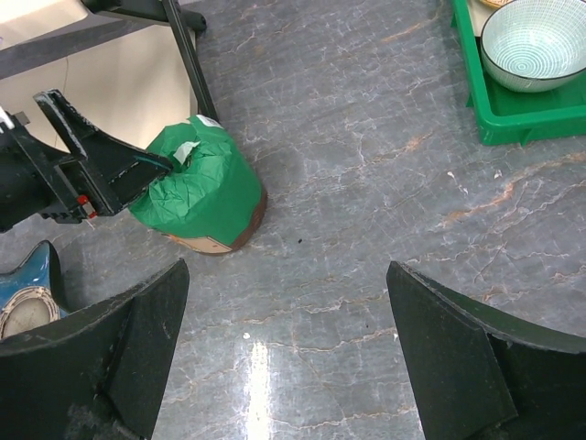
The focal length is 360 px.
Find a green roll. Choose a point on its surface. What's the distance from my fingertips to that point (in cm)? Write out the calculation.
Where the fingertips would meet: pixel (286, 270), depth ~ 14.9 cm
Green roll: pixel (197, 192), depth ~ 32.7 cm
Ahead = object depth - fingertip depth = 32.7 - 14.9 = 17.8 cm
Right of the fingertips ~ -8.4 cm
Down from the fingertips ~ -4.6 cm
Straight-line distance = sqrt(ahead**2 + right**2 + down**2) = sqrt(17.8**2 + (-8.4)**2 + (-4.6)**2) = 20.2 cm
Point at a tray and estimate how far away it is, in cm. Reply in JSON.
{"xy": [513, 120], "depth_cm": 33.7}
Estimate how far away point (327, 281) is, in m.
0.390
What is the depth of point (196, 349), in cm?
40.1
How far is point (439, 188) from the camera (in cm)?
39.5
